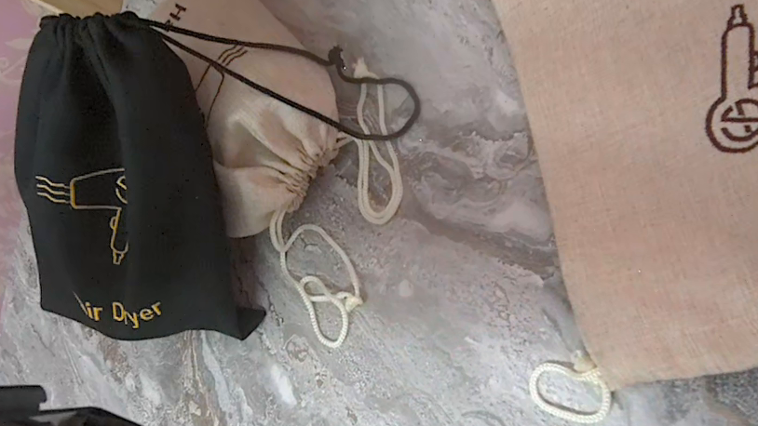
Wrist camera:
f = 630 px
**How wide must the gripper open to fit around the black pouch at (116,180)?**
Looks like 0.130 m.

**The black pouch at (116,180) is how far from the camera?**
I'd estimate 0.422 m.

